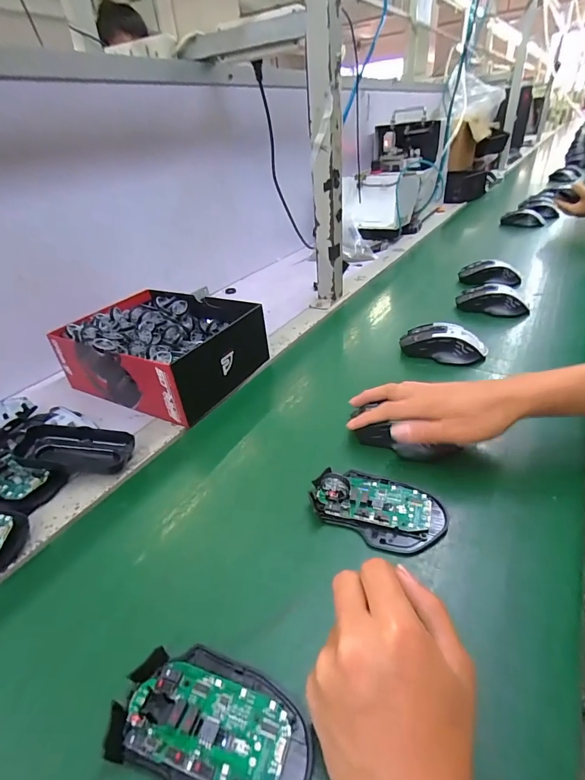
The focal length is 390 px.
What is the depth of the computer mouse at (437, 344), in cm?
56.3
